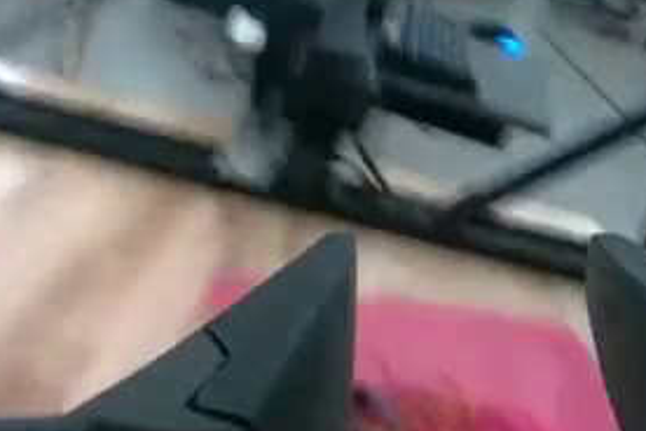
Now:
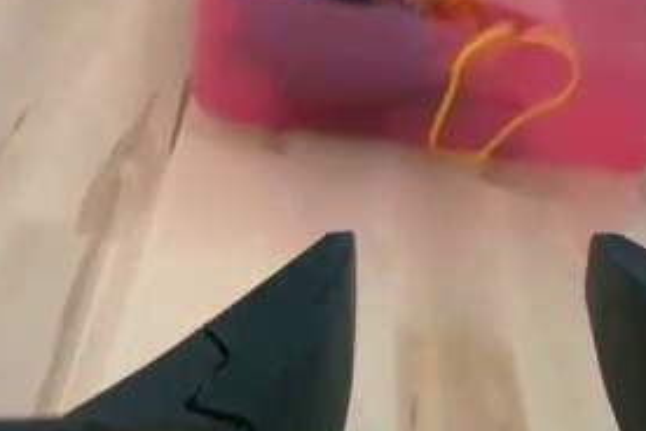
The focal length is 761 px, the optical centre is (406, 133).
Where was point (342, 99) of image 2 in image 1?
out of view
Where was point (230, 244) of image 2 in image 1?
out of view
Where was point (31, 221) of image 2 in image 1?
out of view
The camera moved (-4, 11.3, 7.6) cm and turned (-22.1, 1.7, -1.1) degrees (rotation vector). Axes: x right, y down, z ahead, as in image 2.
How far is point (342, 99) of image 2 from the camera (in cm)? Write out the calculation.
Same point in image 1: out of view, so can't triangulate
Estimated depth ≈ 29.2 cm
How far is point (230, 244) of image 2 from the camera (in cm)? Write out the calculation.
Same point in image 1: out of view, so can't triangulate
Estimated depth ≈ 23.6 cm
